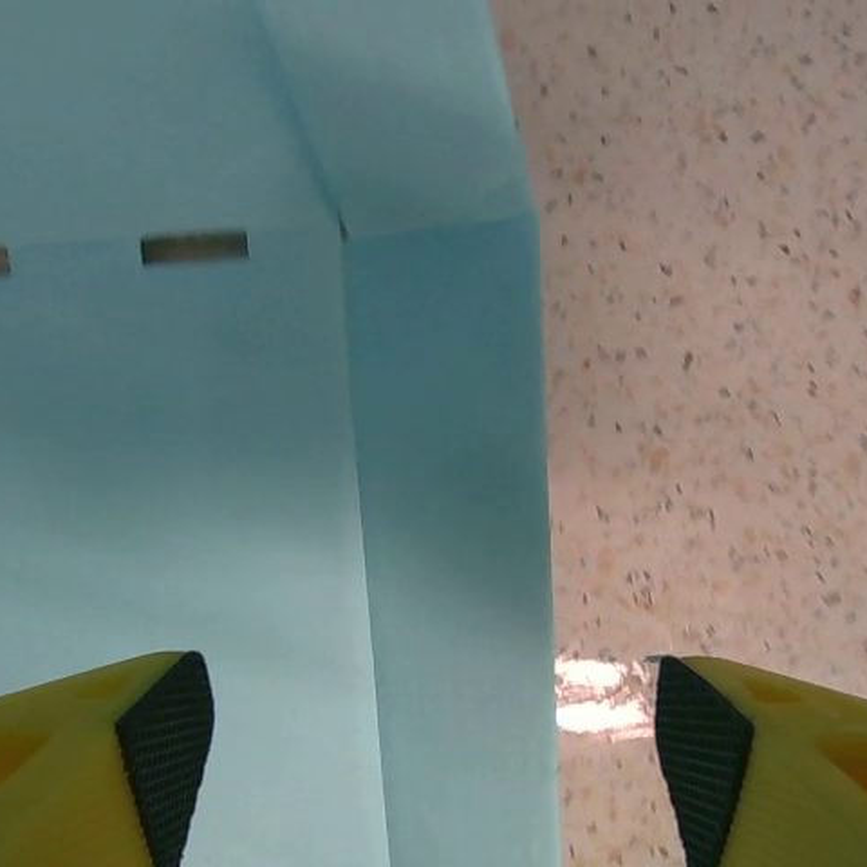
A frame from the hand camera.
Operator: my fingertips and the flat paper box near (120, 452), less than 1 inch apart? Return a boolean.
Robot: False
